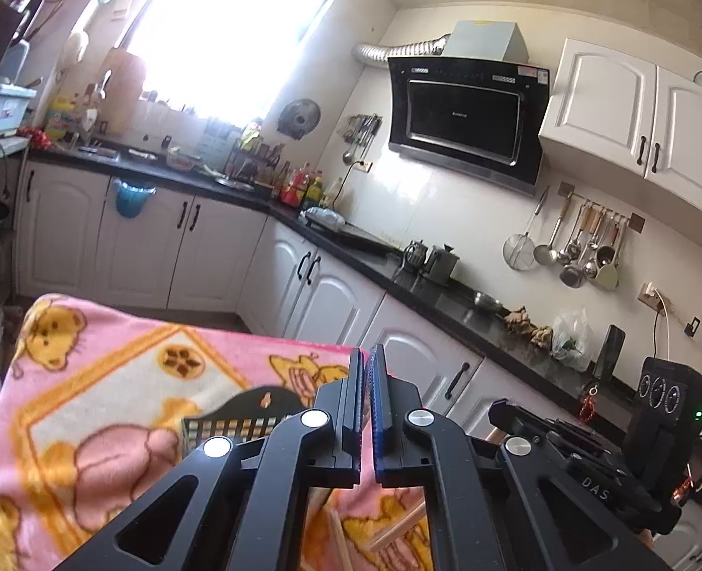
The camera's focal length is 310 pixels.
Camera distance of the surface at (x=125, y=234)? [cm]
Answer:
about 105.7 cm
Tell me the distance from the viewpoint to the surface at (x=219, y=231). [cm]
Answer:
about 138.1 cm
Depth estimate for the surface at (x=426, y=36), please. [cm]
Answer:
about 162.9 cm
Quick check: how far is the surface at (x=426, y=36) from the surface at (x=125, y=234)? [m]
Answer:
about 2.226 m
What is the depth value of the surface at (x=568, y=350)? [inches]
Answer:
about 34.3 in
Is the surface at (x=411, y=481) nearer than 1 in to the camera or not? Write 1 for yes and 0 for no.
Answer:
0
